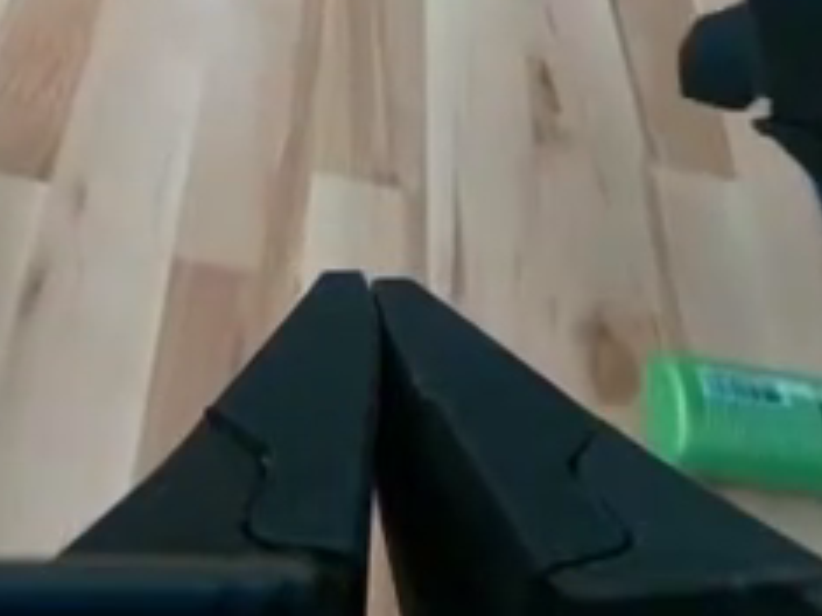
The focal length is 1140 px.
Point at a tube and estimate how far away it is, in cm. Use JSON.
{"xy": [799, 428], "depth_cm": 35.9}
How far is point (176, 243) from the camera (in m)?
0.39
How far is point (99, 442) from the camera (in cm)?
33.2
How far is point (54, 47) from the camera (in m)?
0.43
